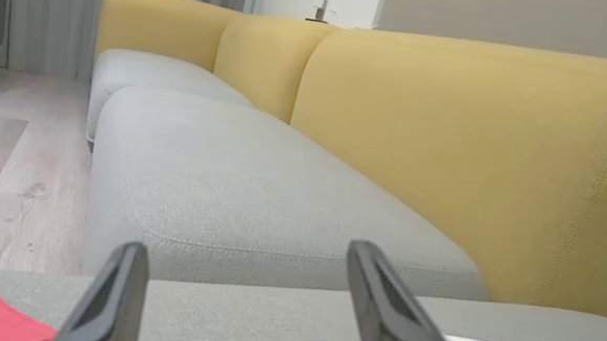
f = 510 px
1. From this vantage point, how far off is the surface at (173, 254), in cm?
58.3
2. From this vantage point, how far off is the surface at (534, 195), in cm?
81.1
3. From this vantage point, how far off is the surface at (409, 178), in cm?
109.2
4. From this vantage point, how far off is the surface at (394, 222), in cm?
81.9
